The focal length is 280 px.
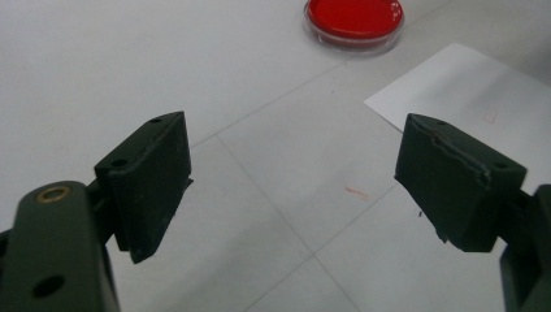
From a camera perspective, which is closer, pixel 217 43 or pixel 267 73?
pixel 267 73

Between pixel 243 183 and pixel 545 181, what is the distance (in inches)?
6.55

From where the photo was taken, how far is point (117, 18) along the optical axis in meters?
0.250

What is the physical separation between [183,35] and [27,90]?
0.119 meters

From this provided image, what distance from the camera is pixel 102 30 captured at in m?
0.240

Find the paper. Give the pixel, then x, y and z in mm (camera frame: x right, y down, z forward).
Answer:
(482, 107), at (137, -32, 185)

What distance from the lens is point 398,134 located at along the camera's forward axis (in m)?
0.175

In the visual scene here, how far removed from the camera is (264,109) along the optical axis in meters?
0.187

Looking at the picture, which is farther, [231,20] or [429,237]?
[231,20]

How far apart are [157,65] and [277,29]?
4.00 inches

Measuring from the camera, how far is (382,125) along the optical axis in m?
0.179

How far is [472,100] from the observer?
188 millimetres

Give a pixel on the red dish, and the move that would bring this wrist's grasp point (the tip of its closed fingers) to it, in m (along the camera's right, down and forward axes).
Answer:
[354,20], offset (0.057, -0.102, 0.113)

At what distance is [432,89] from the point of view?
0.641ft

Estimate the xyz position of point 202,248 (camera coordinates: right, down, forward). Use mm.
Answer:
(-36, 45, 138)

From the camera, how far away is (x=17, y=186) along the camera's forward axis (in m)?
0.158

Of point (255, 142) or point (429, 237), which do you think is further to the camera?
point (255, 142)

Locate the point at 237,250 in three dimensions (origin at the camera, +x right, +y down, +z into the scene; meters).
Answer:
(-0.019, 0.046, 0.137)
